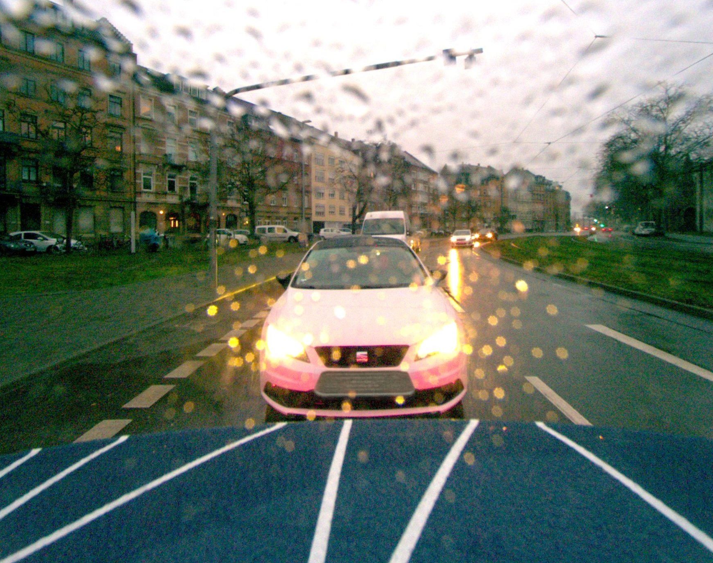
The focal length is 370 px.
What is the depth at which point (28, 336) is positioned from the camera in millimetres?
5966

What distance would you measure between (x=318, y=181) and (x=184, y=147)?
76.6ft

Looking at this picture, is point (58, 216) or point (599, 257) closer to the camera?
point (599, 257)

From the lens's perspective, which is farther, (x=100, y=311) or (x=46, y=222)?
(x=46, y=222)

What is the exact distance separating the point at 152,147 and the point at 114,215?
781 centimetres

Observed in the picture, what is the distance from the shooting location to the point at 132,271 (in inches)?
565

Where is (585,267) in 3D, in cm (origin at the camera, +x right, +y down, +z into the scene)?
(812, -55, 1347)

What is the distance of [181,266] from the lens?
1630 centimetres

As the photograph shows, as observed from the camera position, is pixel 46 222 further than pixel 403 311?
Yes

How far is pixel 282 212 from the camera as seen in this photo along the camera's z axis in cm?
5169

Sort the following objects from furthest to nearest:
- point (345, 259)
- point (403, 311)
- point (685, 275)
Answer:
1. point (685, 275)
2. point (345, 259)
3. point (403, 311)

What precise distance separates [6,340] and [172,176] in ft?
143

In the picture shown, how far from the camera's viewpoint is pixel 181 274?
1320 centimetres

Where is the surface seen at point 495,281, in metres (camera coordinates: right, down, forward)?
(4.11, -0.04, 11.24)

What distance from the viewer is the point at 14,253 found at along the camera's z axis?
18081mm

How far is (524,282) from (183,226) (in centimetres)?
3761

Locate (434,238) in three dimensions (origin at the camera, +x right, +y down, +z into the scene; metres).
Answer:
(11.11, -6.35, 52.90)

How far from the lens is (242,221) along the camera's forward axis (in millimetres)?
46077

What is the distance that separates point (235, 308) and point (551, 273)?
926 cm

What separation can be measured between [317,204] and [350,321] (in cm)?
5672

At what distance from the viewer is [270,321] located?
3.66m

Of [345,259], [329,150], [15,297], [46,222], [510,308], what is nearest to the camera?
[345,259]

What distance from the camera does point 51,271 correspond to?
46.3 ft
